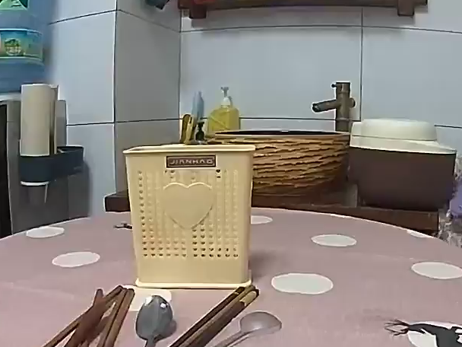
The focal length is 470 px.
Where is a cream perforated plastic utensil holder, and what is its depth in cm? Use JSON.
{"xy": [188, 193], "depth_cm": 48.5}
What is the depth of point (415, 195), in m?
0.940
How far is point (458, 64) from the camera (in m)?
1.281
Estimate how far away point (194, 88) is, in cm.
145.2
